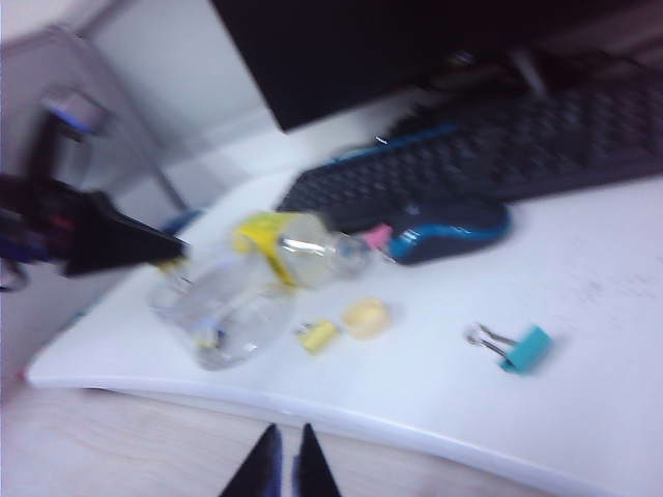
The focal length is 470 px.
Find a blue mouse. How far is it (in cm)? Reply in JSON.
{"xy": [450, 227], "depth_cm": 34.5}
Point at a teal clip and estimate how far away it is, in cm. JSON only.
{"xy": [528, 351], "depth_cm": 24.0}
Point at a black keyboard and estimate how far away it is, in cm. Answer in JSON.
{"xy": [595, 134], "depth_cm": 36.3}
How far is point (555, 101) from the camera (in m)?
0.43
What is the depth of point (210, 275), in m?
0.41
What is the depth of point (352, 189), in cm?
50.3
